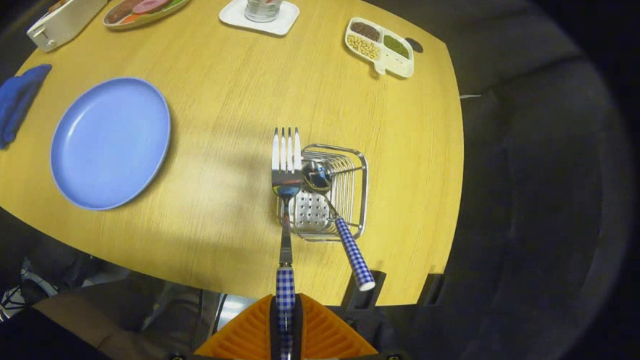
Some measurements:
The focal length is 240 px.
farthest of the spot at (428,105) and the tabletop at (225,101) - The spot at (428,105)
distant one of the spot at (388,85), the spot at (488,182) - The spot at (488,182)
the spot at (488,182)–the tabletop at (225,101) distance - 24.0 in
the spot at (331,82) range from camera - 14.5 in
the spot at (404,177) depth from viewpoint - 15.6 in
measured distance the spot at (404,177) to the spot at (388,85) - 7.9 in
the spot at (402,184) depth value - 15.5 in
